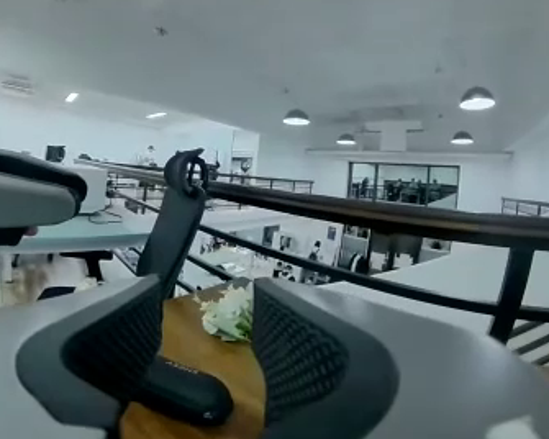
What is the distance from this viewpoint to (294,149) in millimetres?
6479

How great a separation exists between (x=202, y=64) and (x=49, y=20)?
2.517 m

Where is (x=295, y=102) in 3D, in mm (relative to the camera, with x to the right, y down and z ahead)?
(583, -2675, 5403)

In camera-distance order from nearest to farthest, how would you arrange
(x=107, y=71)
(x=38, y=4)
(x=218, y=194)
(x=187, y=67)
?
(x=218, y=194), (x=38, y=4), (x=107, y=71), (x=187, y=67)

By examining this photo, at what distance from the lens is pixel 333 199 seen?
0.791m

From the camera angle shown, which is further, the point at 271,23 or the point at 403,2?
the point at 271,23

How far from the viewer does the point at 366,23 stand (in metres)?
2.780

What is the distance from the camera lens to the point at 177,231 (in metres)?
0.751

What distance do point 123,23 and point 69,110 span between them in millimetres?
2190

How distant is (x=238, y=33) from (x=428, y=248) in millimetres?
6207

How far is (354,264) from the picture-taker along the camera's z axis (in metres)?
6.746

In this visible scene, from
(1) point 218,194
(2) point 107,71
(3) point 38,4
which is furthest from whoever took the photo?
(2) point 107,71

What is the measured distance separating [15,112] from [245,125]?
15.118 feet

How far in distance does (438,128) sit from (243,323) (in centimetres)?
611.8

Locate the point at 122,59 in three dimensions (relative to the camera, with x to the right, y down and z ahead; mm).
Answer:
(-2239, -2362, 2724)

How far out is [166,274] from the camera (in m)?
0.703

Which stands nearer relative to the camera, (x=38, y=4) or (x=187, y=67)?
(x=38, y=4)

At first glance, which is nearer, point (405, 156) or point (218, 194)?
point (218, 194)

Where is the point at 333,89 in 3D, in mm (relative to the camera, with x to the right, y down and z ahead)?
(1310, -2575, 4669)

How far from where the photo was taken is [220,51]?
134.93 inches

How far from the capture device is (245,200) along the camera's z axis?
98.7 cm

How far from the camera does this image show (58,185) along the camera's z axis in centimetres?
13.1

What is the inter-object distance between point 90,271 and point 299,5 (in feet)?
11.945
